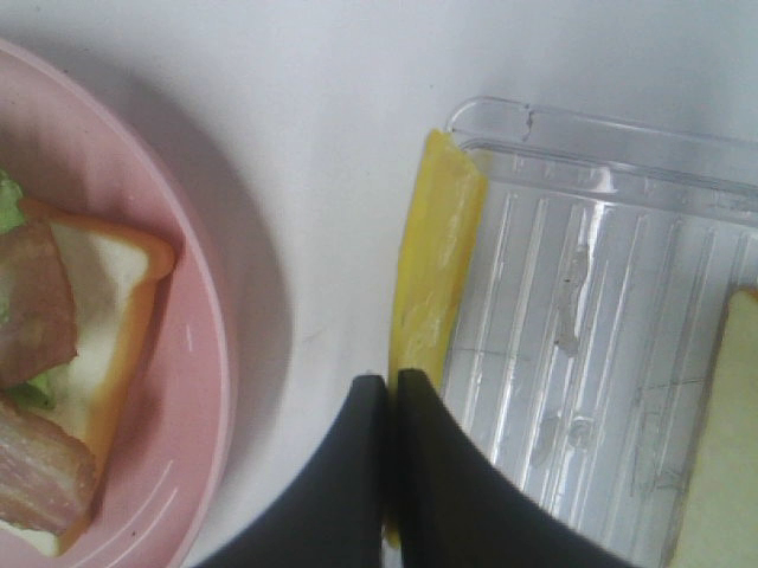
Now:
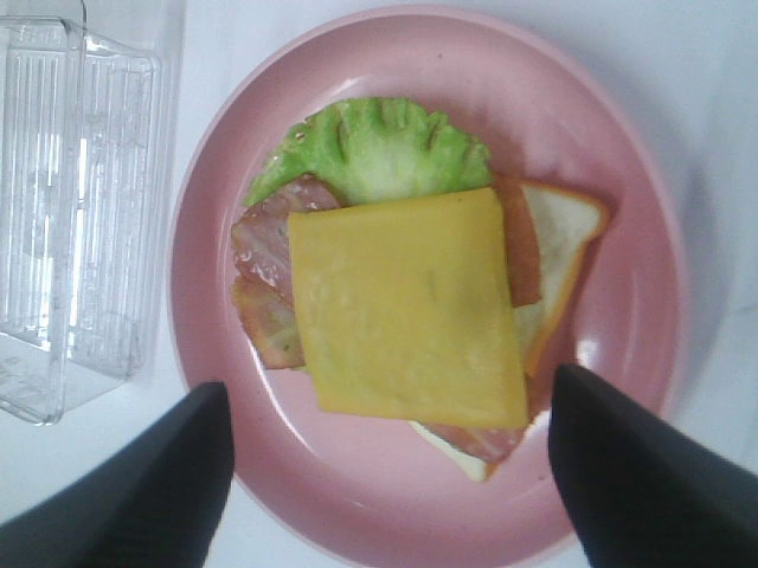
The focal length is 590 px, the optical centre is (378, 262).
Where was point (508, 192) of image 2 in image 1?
[37, 236]
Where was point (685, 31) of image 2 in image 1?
[234, 68]
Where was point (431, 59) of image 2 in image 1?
out of view
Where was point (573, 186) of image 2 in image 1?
[137, 223]
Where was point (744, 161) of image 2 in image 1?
[297, 200]
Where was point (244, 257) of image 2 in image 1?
out of view
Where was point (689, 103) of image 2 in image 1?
[245, 141]
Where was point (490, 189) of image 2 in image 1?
[12, 233]
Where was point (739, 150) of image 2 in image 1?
[292, 190]
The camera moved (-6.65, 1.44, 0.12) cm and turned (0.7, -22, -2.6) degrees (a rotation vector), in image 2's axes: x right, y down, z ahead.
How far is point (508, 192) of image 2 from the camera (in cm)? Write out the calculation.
Match in image 1: (37, 236)
Lens distortion: small
With the camera's turn undone = (37, 236) rotated by (-0.7, 22, 2.6) degrees = (296, 237)
Shift in x = 296 − 508 = -212 px
Pixels from centre = 296 − 378 = -82 px
Depth = (focal length × move right − pixels from centre × move ahead) / shift = (590 × (-6.65) − (-82) × 0.12) / (-212) = (-3923.5 − (-9.84)) / (-212) = -3913.66 / (-212) = 18.5 cm
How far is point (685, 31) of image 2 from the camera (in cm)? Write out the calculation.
Match in image 1: (234, 68)
Lens distortion: small
With the camera's turn undone = (234, 68) rotated by (-0.7, 22, 2.6) degrees = (473, 78)
Shift in x = 473 − 685 = -212 px
Pixels from centre = 473 − 378 = 95 px
Depth = (focal length × move right − pixels from centre × move ahead) / shift = (590 × (-6.65) − 95 × 0.12) / (-212) = (-3923.5 − 11.4) / (-212) = -3934.9 / (-212) = 18.6 cm
